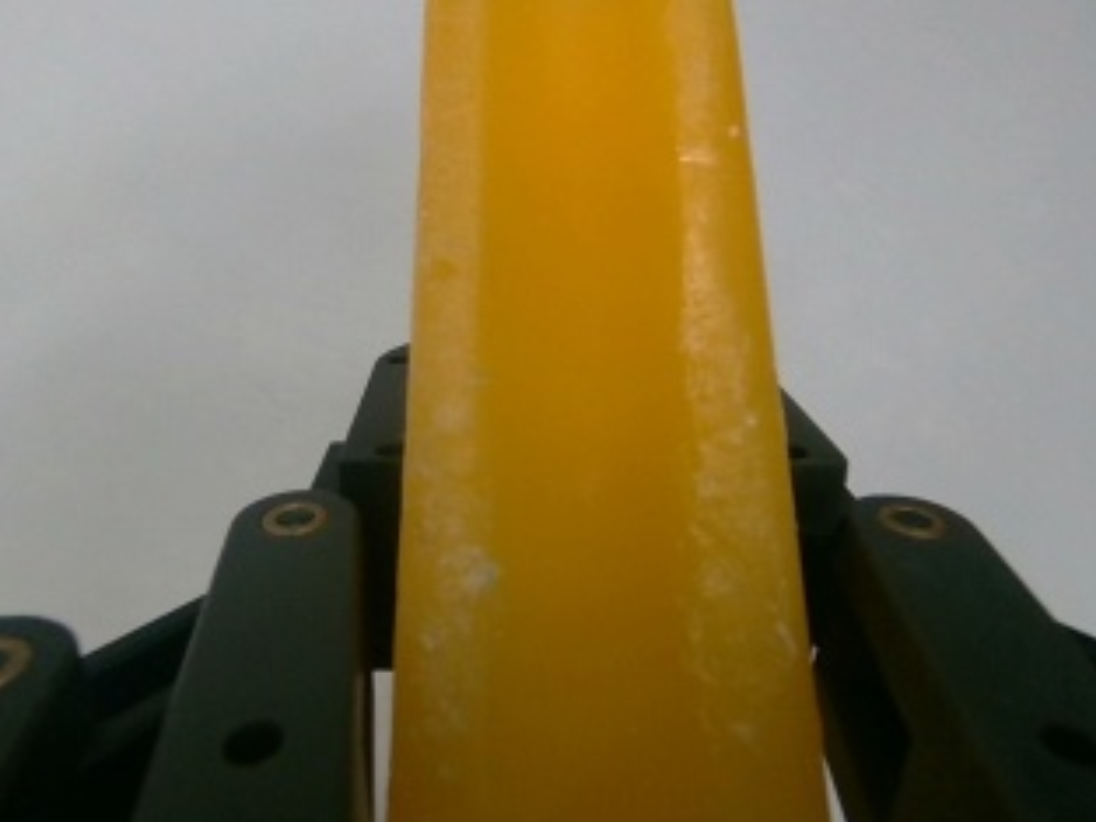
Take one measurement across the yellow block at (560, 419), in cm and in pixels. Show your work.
Real size ≈ 3.7 cm
Edges: (411, 419), (779, 419)
Size in pixels = 779 − 411 = 368 px
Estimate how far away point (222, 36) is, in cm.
21.0
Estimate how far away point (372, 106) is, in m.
0.208
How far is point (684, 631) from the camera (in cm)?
6.8
